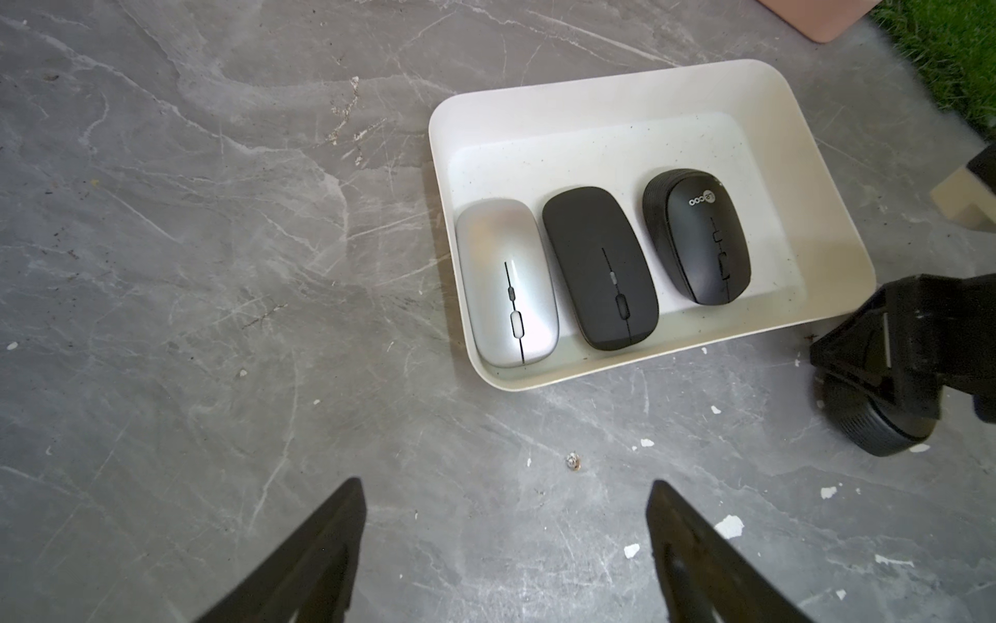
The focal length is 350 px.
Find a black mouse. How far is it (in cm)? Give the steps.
Location: (593, 239)
Edges: (576, 188), (630, 344)
Span in pixels = sqrt((630 - 576)^2 + (344 - 188)^2) = 165 px
Actual span: about 10.8 cm
Distance = focal length * actual span / span in pixels = 350 * 10.8 / 165 = 22.9 cm
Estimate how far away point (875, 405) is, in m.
0.210
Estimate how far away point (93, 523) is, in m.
0.196
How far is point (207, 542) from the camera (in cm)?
19.8
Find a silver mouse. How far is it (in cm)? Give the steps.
Location: (503, 258)
Edges: (492, 199), (521, 364)
Span in pixels = sqrt((521 - 492)^2 + (364 - 199)^2) = 168 px
Actual span: about 10.8 cm
Distance = focal length * actual span / span in pixels = 350 * 10.8 / 168 = 22.5 cm
